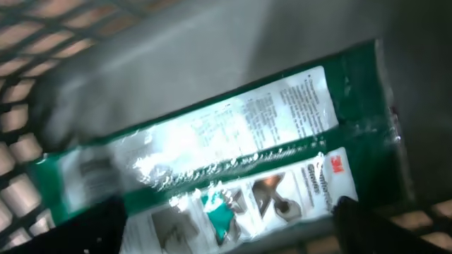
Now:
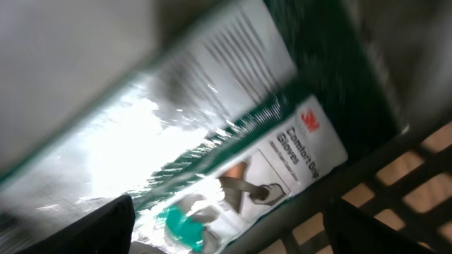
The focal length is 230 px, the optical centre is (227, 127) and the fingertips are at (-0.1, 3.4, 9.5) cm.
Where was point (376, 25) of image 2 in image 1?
[402, 112]
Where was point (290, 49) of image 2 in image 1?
[336, 109]
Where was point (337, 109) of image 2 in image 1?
[357, 165]
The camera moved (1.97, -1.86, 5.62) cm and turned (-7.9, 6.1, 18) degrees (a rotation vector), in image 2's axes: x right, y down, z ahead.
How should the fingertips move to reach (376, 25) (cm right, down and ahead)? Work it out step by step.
Same point in image 1: (402, 112)
Lens distortion: small, but the shift is too small to rely on once the turn is undone
Depth ≈ 13.0 cm
Right of the camera = (x - centre x) * depth / focal length = (376 - 227) * 13.0 / 230 = 8.4 cm
Down from the camera = (y - centre y) * depth / focal length = (25 - 127) * 13.0 / 230 = -5.8 cm
From the fingertips = (right, down, depth) - fingertips = (8.4, -5.8, 13.0) - (-0.1, 3.4, 9.5) = (8.5, -9.2, 3.5) cm
Between the fingers? no
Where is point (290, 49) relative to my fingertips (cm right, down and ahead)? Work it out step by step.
Same point in image 1: (336, 109)
Lens distortion: small
Without the rotation = (336, 109) rotated by (7.9, -6.1, -18) degrees = (295, 49)
Parallax in x = 295 - 290 = 5 px, too small to triangulate
Depth ≈ 12.9 cm
Right of the camera = (x - centre x) * depth / focal length = (290 - 227) * 12.9 / 230 = 3.5 cm
Down from the camera = (y - centre y) * depth / focal length = (49 - 127) * 12.9 / 230 = -4.4 cm
From the fingertips = (right, down, depth) - fingertips = (3.5, -4.4, 12.9) - (-0.1, 3.4, 9.5) = (3.6, -7.8, 3.4) cm
Between the fingers? no
